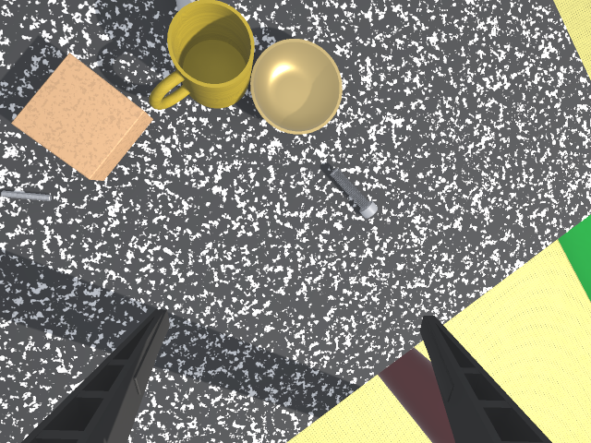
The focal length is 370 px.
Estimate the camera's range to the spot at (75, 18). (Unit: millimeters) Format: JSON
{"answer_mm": 358}

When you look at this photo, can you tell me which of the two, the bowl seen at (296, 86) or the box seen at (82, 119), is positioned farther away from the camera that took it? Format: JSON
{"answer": "bowl"}

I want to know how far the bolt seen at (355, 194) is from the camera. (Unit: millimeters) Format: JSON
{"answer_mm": 406}

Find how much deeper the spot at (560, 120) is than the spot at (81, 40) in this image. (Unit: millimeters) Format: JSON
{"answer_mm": 98}

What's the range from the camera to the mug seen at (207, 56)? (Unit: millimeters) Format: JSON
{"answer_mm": 377}

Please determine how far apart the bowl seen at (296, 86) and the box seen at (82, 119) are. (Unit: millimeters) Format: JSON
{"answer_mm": 210}

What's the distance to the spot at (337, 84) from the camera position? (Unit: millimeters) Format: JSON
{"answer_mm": 379}

